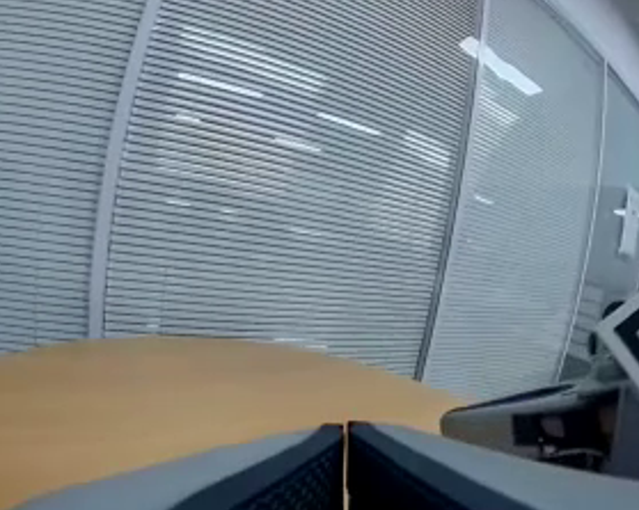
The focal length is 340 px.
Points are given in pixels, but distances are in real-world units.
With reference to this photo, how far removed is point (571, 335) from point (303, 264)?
1719 mm

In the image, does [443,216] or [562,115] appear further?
[562,115]

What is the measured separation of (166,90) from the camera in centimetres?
80.9

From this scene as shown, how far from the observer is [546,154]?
1.391 meters

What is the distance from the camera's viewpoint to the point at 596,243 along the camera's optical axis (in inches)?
66.15

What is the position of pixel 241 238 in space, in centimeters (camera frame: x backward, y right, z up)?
(-94.2, -21.4, 4.4)

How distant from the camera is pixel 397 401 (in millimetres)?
641

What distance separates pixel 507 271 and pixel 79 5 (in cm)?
175.3

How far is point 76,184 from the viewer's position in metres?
0.761

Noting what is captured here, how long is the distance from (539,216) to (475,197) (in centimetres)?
46.0

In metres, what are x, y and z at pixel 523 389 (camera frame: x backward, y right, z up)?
(-1.577, 1.071, -0.727)

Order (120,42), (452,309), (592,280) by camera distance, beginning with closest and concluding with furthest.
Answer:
(120,42)
(452,309)
(592,280)

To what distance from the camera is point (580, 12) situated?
1411 millimetres

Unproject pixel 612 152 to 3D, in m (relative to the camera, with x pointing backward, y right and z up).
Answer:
(-1.656, 1.799, 0.652)

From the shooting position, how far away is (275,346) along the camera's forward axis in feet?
2.814

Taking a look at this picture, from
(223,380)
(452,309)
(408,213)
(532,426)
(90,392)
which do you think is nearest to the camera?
(532,426)

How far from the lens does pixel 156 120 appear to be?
81.3 cm

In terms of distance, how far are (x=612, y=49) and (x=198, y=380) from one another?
281.4cm

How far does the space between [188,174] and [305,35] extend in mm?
528

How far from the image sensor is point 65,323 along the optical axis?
78.8 cm

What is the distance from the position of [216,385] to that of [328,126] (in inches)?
29.94

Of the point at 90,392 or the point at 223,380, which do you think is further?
the point at 223,380

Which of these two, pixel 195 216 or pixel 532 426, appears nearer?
pixel 532 426
